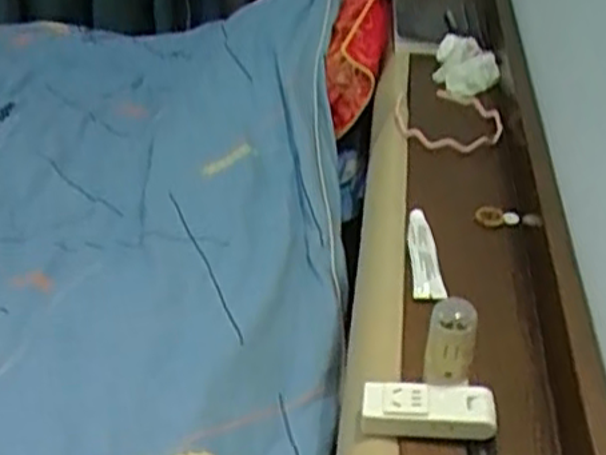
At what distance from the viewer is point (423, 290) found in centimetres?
72.5

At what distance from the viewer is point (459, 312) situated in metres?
0.593

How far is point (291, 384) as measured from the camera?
88.6 centimetres

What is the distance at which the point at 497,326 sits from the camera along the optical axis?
685 millimetres

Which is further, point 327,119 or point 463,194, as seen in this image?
point 327,119

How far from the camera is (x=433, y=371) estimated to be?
1.979 ft

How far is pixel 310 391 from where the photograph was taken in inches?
35.00

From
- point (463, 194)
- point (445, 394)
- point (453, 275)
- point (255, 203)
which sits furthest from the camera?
point (255, 203)

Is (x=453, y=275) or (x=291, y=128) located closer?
(x=453, y=275)

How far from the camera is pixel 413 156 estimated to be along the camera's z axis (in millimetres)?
950

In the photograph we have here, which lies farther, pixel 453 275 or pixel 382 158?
pixel 382 158

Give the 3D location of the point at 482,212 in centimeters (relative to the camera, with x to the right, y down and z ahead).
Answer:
(17.6, -1.4, 82.2)

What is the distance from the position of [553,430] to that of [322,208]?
598 millimetres

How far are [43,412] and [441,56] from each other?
0.667m

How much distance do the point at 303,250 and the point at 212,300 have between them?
0.169 m

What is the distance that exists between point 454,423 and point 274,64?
869 mm

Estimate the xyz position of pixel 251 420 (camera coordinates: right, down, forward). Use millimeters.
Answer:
(-52, 195, 838)

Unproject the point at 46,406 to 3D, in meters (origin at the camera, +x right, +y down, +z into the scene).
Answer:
(-0.288, 0.201, 0.936)

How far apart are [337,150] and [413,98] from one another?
0.709 feet

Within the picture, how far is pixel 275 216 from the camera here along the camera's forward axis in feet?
3.669

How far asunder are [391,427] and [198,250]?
19.48 inches

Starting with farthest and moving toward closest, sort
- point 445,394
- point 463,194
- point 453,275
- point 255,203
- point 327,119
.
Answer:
point 327,119 → point 255,203 → point 463,194 → point 453,275 → point 445,394

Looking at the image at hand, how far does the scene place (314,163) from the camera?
124.0 cm
